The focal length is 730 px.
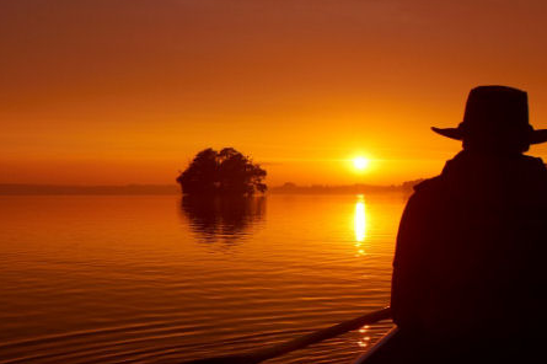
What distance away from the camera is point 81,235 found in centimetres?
3880

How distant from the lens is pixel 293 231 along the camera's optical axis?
138 feet

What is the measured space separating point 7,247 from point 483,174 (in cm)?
2879

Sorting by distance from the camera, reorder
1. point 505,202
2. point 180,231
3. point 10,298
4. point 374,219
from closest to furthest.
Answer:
point 505,202
point 10,298
point 180,231
point 374,219

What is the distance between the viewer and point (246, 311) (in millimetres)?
13948

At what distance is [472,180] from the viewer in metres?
4.33

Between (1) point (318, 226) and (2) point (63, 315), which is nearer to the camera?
(2) point (63, 315)

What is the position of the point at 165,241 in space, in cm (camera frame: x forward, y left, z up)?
(3382, 482, -271)

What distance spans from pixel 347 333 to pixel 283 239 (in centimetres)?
2371

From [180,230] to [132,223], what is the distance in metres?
12.2

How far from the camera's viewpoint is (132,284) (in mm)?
18095

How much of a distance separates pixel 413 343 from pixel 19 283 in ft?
49.1

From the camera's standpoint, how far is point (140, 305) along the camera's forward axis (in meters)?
14.8

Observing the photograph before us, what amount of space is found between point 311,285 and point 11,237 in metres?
23.3

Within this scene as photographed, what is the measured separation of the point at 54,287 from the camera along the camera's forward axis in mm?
17879

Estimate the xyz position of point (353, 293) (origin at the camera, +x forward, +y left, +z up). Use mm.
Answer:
(16434, -1815, -2519)

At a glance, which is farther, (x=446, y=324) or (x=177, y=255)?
(x=177, y=255)

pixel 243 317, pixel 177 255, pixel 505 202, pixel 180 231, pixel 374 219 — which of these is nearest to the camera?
pixel 505 202

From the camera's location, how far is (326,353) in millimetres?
10055

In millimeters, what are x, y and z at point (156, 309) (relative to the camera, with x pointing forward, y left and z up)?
(14264, 2198, -2433)

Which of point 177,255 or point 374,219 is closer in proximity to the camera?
point 177,255

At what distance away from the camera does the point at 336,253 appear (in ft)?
88.5

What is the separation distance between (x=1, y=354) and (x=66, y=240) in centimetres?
2506
